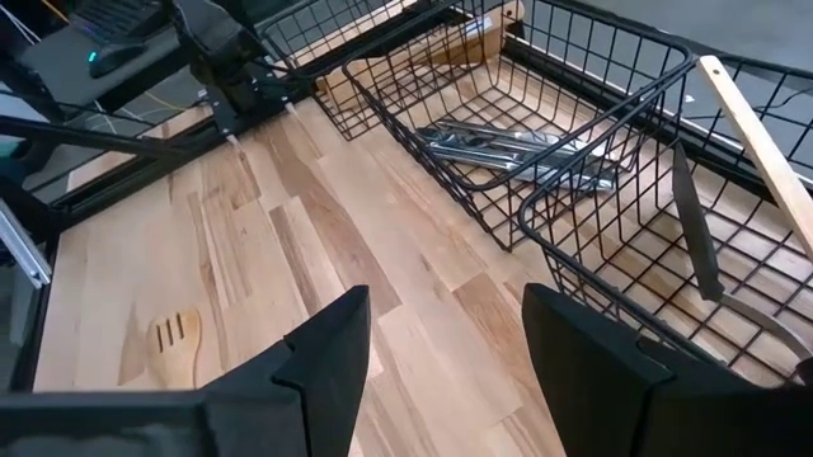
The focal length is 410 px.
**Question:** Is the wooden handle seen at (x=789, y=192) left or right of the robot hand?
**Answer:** Pretty sure it's right.

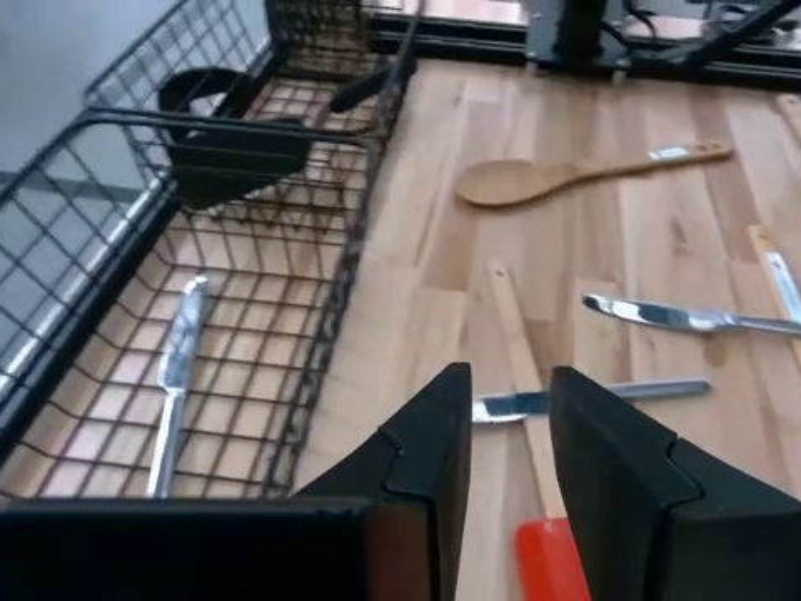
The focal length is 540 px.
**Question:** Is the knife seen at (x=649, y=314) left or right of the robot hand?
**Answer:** Pretty sure it's right.

